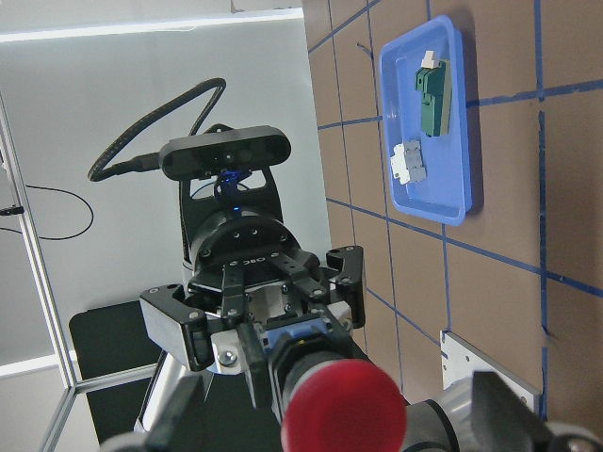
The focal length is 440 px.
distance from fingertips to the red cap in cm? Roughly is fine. 3 cm
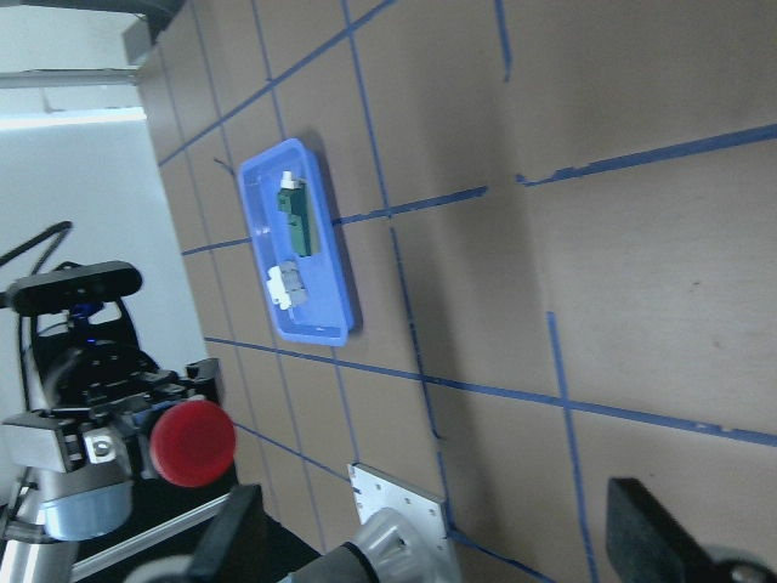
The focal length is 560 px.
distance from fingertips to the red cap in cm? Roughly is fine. 22 cm
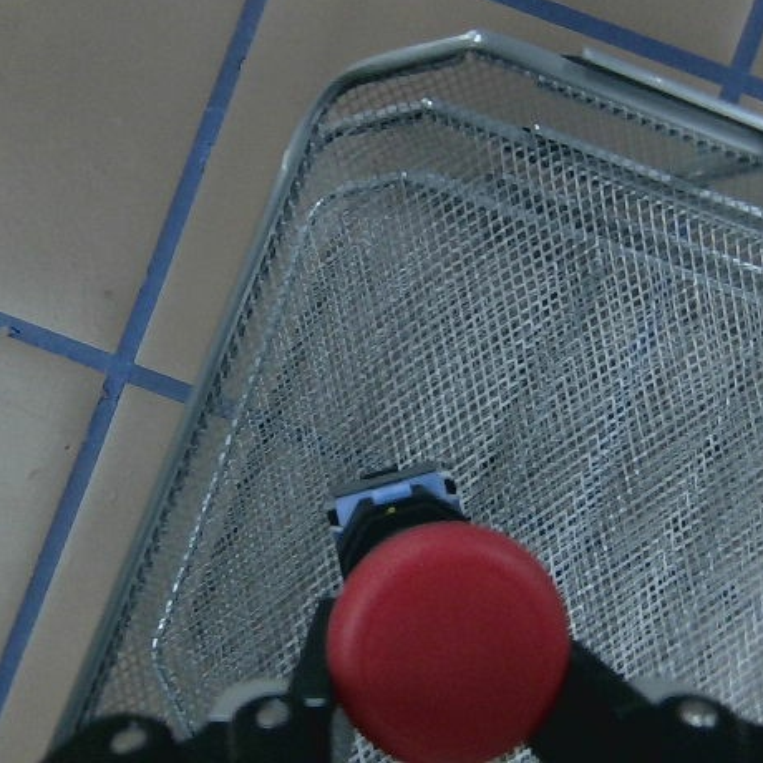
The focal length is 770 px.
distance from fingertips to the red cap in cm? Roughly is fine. 3 cm
